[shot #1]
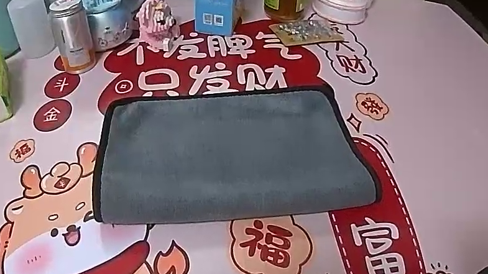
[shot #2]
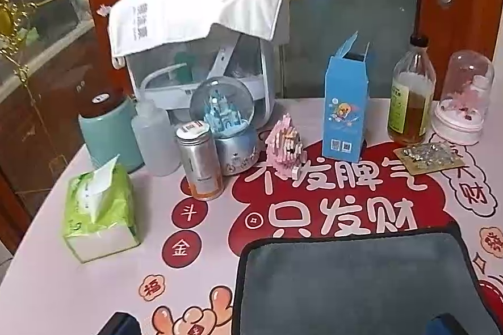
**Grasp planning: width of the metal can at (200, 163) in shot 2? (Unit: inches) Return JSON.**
{"result_in": 2.0}

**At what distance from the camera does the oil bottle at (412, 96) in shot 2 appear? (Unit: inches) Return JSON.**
{"result_in": 20.4}

